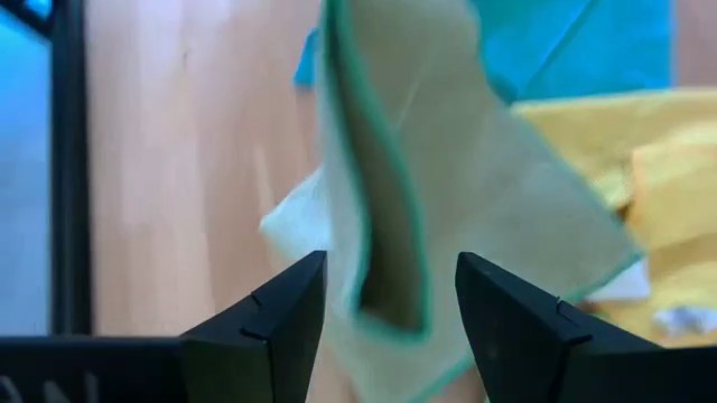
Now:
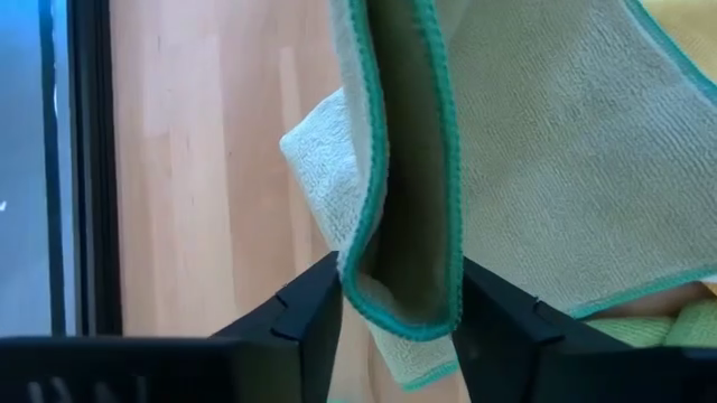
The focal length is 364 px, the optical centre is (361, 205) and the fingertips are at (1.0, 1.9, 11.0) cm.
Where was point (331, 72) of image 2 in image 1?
[298, 166]
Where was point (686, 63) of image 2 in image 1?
[547, 154]
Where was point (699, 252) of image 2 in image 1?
[588, 274]
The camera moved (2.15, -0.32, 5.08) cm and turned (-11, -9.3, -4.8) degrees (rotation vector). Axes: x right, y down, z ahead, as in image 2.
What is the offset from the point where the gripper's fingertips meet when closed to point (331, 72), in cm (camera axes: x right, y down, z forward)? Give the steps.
Match in image 1: (298, 166)
Lens distortion: small
Corrected for the turn = (298, 166) rotated by (11, 9.3, 4.8) degrees = (363, 91)
Shift in x = 363 - 331 = 32 px
Pixels from centre = 363 - 361 = 2 px
Depth = (focal length · move right - pixels from centre · move ahead) / shift = (364 · 2.15 - 2 · 5.08) / 32 = (782.6 - 10.16) / 32 = 772.44 / 32 = 24.1 cm
Right of the camera = (x - centre x) · depth / focal length = (331 - 361) · 24.1 / 364 = -2.0 cm
Down from the camera = (y - centre y) · depth / focal length = (72 - 205) · 24.1 / 364 = -8.8 cm
From the fingertips = (right, down, depth) - fingertips = (-2.0, -8.8, 24.1) - (1.0, 1.9, 11.0) = (-3.0, -10.7, 13.1) cm
Would closing now pinch that exact spot? no
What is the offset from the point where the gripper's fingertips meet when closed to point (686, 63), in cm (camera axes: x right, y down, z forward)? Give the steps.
Match in image 1: (547, 154)
Lens distortion: small
Corrected for the turn = (547, 154) rotated by (11, 9.3, 4.8) degrees = (648, 91)
Shift in x = 648 - 686 = -38 px
Pixels from centre = 648 - 361 = 287 px
Depth = (focal length · move right - pixels from centre · move ahead) / shift = (364 · 2.15 - 287 · 5.08) / (-38) = (782.6 - 1457.96) / (-38) = -675.36 / (-38) = 17.8 cm
Right of the camera ≈ 16.1 cm
Down from the camera ≈ -7.0 cm
From the fingertips = (right, down, depth) - fingertips = (16.1, -7.0, 17.8) - (1.0, 1.9, 11.0) = (15.1, -8.9, 6.8) cm
Would closing now pinch that exact spot? no
